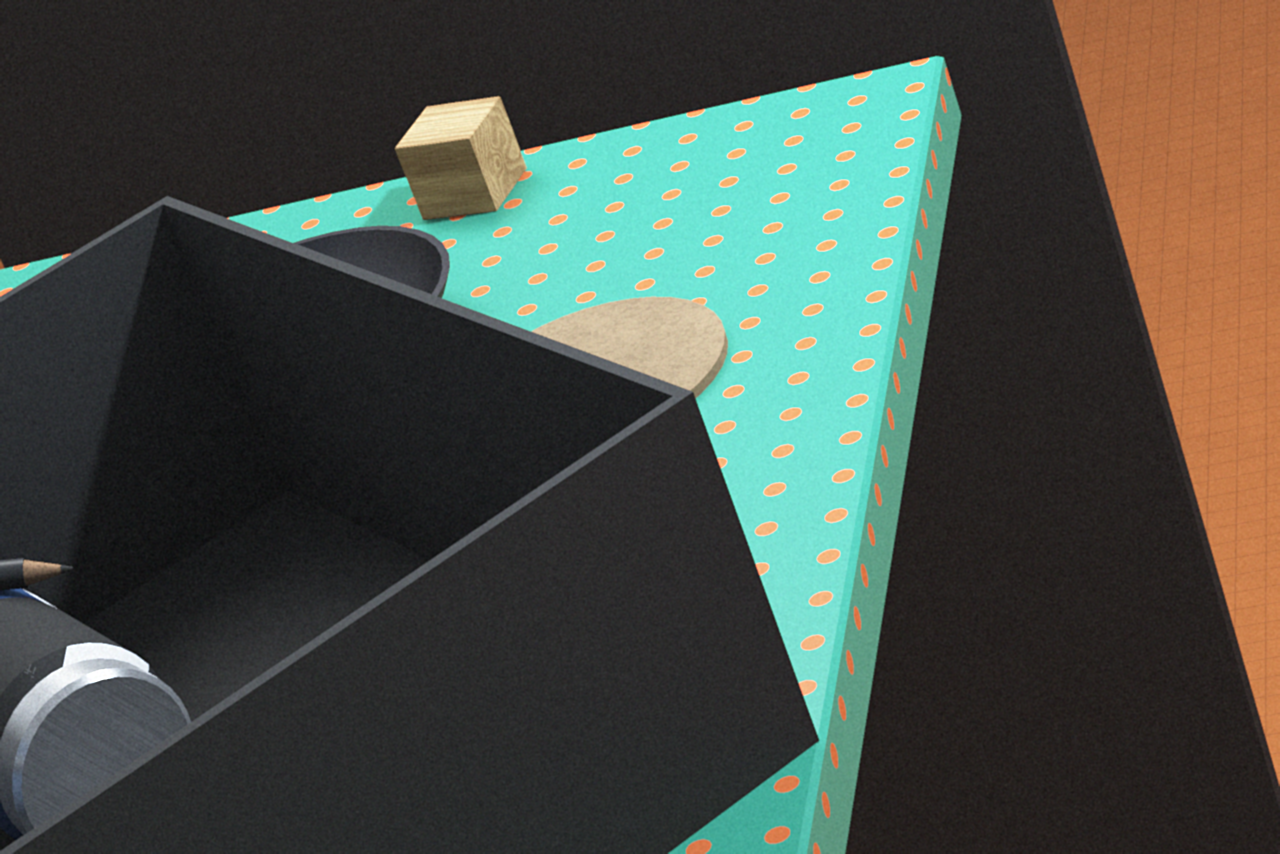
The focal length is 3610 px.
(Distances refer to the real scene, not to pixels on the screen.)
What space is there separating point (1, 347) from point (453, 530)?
16.3cm

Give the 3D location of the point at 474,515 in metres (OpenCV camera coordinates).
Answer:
(-0.052, 0.028, 1.137)

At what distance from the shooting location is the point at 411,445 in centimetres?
114.8

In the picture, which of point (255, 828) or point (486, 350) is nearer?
point (255, 828)

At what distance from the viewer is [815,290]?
127.1 centimetres

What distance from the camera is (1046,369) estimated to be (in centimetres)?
171.1

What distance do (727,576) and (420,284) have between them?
376mm

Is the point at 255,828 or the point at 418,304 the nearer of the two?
the point at 255,828

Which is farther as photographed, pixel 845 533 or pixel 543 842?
pixel 845 533

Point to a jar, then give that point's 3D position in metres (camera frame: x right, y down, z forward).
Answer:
(69,710), at (-0.168, 0.083, 1.062)

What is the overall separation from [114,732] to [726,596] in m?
0.199

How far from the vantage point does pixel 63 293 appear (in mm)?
1194

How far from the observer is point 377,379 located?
1.141 m

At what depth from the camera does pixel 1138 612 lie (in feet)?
5.827

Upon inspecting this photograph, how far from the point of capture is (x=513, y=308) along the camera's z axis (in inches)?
52.58

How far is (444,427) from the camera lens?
1.118 m

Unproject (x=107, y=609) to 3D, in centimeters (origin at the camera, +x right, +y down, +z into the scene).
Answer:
(-18.2, 6.2, 123.0)

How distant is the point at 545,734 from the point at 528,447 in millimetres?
127
